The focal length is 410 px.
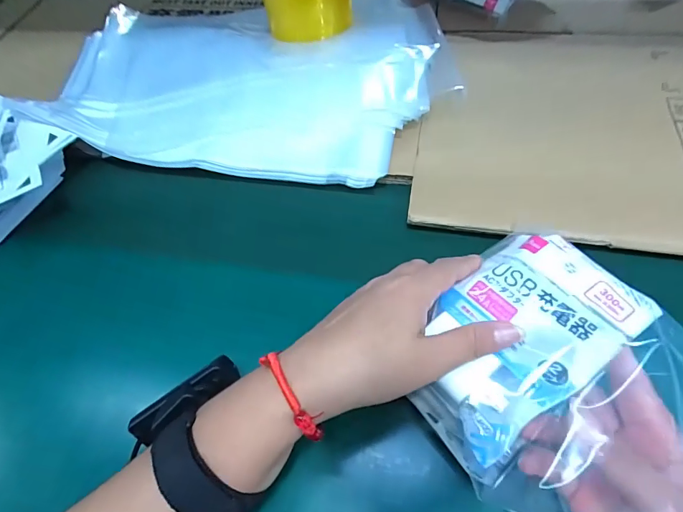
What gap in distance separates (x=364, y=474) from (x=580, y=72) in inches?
18.61

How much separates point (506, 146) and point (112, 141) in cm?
40.0

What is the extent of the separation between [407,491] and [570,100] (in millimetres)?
412

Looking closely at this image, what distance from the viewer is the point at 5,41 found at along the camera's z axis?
0.578m

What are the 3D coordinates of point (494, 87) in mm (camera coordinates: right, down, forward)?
(168, -185, 455)

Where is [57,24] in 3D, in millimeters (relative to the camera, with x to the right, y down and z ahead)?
(-436, -355, 626)

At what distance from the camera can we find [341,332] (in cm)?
21.6

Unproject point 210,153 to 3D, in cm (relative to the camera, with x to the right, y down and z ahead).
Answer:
(-13.1, -10.2, 40.9)

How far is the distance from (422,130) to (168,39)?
363mm

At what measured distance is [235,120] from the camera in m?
0.424

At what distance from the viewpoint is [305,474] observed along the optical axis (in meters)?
0.284

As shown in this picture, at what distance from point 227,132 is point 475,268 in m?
0.282

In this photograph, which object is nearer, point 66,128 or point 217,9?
point 66,128

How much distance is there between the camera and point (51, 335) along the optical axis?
0.844 metres

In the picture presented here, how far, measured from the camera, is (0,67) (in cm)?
57.0

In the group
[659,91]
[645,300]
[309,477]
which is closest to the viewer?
[645,300]

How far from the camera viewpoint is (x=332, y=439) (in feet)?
0.972

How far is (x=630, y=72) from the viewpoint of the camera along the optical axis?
0.456m

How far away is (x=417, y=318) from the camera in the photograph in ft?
0.748

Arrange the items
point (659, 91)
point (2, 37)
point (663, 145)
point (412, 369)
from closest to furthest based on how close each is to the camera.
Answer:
point (412, 369)
point (663, 145)
point (659, 91)
point (2, 37)

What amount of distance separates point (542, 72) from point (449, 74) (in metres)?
0.118

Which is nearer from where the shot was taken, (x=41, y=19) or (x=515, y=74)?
(x=515, y=74)

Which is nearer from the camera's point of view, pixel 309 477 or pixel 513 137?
pixel 309 477
